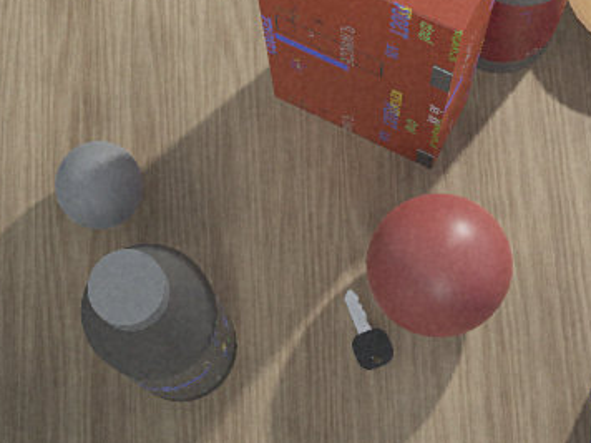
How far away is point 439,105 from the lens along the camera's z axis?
1.685 ft

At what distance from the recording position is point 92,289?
1.433ft

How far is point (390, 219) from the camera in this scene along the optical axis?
1.774ft

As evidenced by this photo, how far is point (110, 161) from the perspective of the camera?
0.566 m

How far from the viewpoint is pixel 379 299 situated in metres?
0.543

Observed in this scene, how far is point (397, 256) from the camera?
1.729 ft

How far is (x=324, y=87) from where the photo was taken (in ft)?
1.848

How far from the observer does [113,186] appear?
564 millimetres
